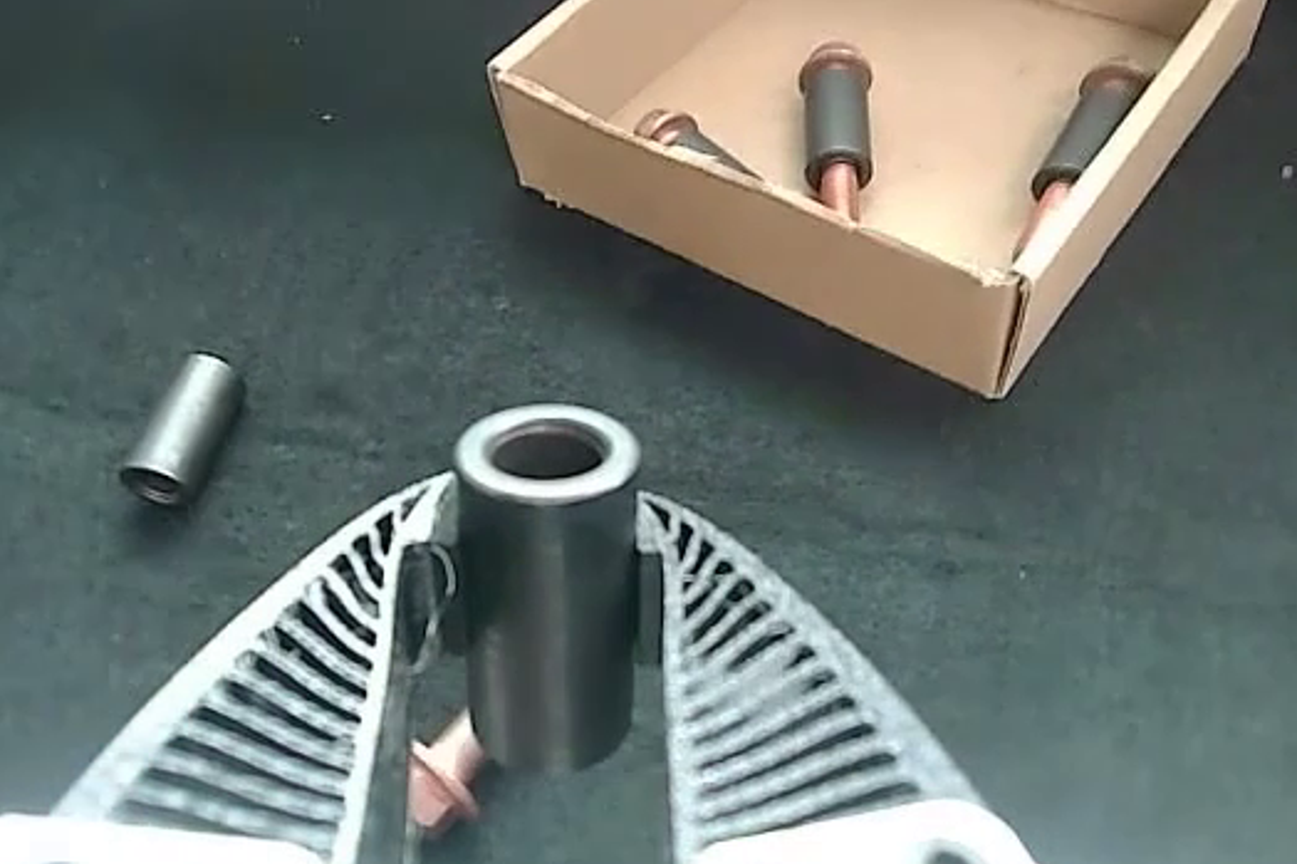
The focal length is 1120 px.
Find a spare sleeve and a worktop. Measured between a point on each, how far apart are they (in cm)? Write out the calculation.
Spare sleeve: at (184, 427), depth ≈ 29.5 cm
Worktop: at (43, 125), depth ≈ 43.9 cm
Offset across the image ≈ 14.9 cm
Depth offset = 43.9 - 29.5 = 14.4 cm
Total distance = √(offset across the image² + depth offset²) = √(14.9² + 14.4²) = 20.7 cm
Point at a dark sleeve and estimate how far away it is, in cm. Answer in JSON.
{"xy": [545, 622], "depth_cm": 11.8}
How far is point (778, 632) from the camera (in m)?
0.10
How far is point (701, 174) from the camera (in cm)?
28.4
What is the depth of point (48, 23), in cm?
49.6
